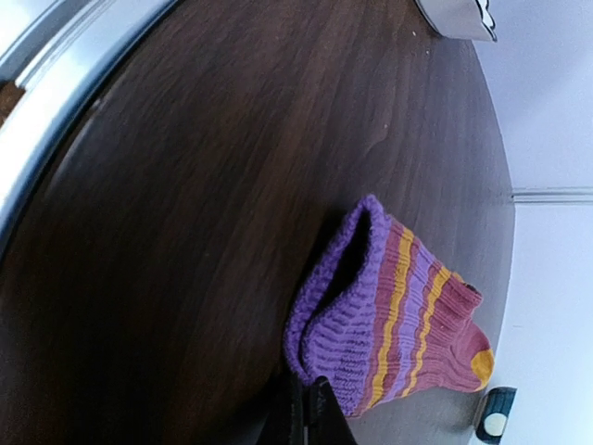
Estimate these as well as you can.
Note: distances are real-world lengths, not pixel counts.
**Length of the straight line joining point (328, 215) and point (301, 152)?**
0.9 in.

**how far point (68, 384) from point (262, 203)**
2.7 in.

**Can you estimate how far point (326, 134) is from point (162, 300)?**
3.0 in.

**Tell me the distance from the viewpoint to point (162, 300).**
2.6 in.

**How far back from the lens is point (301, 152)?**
3.9 in.

